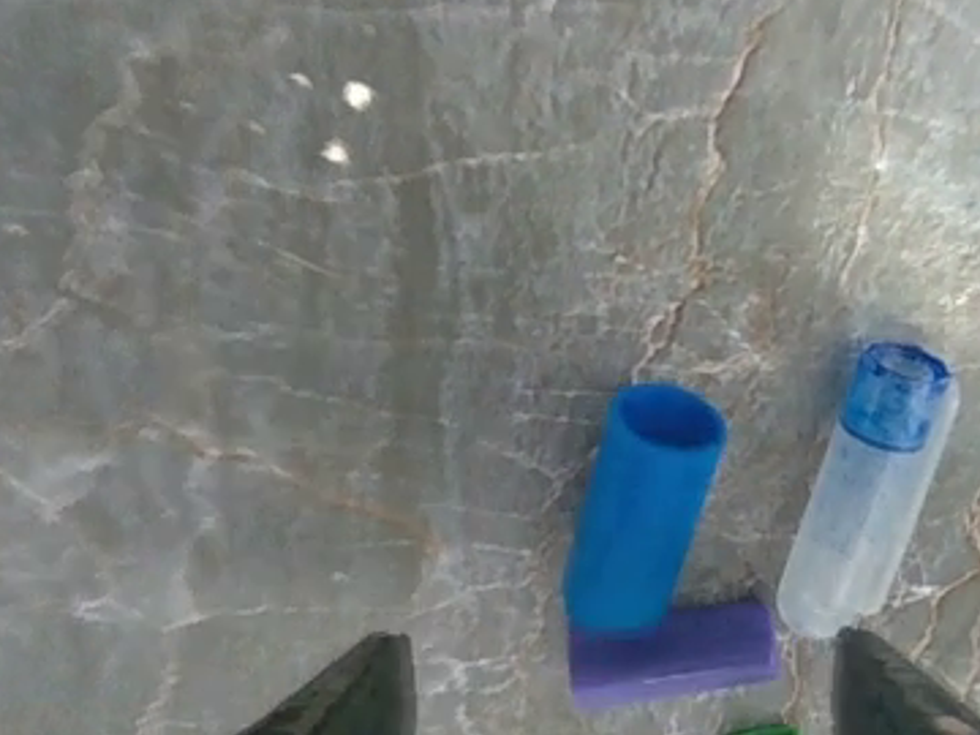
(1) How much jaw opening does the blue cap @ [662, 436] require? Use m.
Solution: approx. 0.015 metres
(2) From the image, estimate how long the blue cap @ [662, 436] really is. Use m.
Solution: approx. 0.035 metres
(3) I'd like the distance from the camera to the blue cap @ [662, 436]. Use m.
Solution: approx. 0.151 metres
